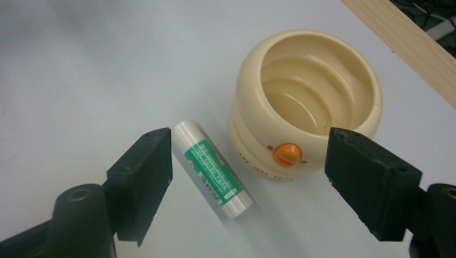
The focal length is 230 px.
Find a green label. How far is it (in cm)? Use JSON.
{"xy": [215, 175], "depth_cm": 20.0}
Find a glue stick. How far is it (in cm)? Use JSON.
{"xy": [203, 156], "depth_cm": 20.5}
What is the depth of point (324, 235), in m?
0.214
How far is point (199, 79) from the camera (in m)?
0.263
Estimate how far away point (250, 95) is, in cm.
15.3
